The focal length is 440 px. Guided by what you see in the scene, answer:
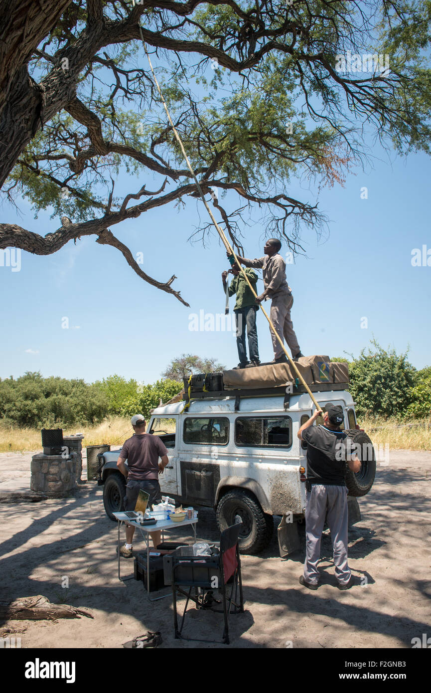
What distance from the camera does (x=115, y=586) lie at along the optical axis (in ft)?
16.4

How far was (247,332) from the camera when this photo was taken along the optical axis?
7.13 meters

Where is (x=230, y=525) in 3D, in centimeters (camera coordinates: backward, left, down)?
(-591, -21, 241)

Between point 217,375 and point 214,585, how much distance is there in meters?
3.32

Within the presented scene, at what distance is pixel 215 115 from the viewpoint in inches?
392

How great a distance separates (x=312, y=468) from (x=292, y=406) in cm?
83

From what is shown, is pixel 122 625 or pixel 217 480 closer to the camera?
pixel 122 625

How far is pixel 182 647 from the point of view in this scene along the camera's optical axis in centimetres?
361

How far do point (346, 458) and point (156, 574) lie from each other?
8.02ft

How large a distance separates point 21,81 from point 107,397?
29665 millimetres

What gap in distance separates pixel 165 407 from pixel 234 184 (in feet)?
18.2

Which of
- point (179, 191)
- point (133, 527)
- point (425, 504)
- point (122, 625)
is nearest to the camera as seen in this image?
point (122, 625)

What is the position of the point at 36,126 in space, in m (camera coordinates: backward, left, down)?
(-4.45, 1.81, -2.23)

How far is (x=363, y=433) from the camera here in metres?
5.52

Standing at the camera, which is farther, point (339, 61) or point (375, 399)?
point (375, 399)

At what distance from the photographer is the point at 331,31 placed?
8.54 meters

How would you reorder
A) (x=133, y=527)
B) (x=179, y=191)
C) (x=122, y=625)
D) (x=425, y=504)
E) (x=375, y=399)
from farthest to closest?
(x=375, y=399), (x=179, y=191), (x=425, y=504), (x=133, y=527), (x=122, y=625)

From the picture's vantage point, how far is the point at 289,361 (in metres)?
5.62

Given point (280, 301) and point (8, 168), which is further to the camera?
point (280, 301)

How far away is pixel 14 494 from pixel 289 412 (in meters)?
7.82

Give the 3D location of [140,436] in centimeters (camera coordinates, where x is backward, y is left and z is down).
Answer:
(-599, 103, 123)

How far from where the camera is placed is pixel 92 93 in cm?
1035

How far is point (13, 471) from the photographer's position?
13.9 m
